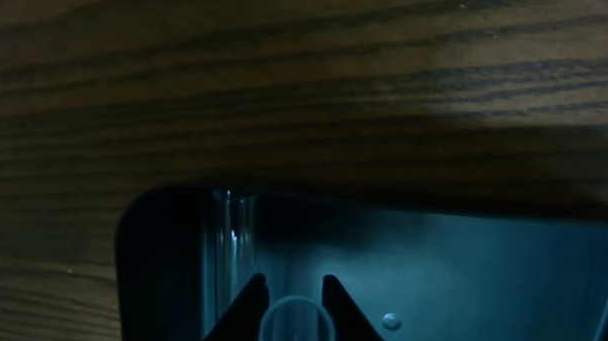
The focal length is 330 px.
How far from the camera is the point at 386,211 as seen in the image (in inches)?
5.04

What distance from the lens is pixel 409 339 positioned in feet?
0.454

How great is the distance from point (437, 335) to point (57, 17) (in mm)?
199

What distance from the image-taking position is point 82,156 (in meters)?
0.133

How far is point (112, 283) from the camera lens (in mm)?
146

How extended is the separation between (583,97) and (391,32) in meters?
0.072

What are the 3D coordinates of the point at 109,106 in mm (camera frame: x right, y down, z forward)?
(-78, -26, 128)

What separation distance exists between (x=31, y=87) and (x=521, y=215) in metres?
0.201

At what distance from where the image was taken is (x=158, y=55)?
0.402 ft

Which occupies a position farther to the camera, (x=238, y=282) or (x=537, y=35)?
(x=238, y=282)

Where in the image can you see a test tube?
(298, 331)

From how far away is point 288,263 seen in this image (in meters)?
0.135

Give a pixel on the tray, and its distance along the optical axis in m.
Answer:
(460, 273), 0.131 m

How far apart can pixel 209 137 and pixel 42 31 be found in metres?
0.077

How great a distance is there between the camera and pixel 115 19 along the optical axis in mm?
121

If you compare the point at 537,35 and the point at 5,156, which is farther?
the point at 5,156

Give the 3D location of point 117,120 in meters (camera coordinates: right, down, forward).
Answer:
(-0.076, -0.020, 0.129)

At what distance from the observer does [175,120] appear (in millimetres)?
127
